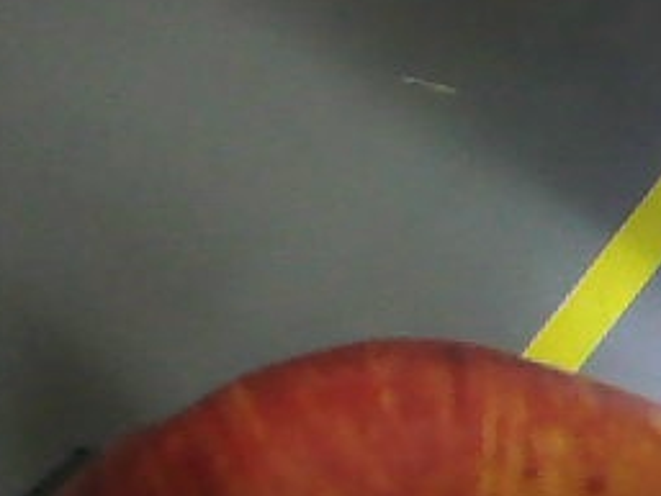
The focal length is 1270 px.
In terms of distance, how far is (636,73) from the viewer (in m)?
1.233

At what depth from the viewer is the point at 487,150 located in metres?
1.272

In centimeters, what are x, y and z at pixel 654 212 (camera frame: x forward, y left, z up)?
(116.0, -30.1, 3.4)

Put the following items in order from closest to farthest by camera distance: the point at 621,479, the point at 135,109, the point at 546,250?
the point at 621,479 < the point at 546,250 < the point at 135,109

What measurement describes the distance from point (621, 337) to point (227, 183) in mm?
482

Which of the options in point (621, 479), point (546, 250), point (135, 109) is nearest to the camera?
point (621, 479)

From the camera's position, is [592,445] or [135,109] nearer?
[592,445]

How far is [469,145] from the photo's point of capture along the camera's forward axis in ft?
4.218

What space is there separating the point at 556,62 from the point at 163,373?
1.691 feet

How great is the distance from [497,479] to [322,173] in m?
1.267

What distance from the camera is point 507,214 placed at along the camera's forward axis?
123.0 cm

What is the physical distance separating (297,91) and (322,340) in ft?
0.983

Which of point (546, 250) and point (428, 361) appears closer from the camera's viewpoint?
point (428, 361)

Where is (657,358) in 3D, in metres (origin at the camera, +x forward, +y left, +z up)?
(1.108, -0.290, -0.099)

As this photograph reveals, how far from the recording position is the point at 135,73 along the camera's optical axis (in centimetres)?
151.7

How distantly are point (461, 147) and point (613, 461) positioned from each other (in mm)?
1212

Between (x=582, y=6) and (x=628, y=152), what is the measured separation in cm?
18.9

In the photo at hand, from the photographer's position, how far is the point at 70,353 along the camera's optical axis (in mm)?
1387

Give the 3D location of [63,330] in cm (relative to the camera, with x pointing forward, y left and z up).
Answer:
(140.3, 28.4, -8.8)

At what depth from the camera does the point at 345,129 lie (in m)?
1.361

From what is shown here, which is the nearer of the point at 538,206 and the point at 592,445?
the point at 592,445

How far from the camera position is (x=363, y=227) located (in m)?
1.299

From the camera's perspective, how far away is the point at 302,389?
0.311 feet
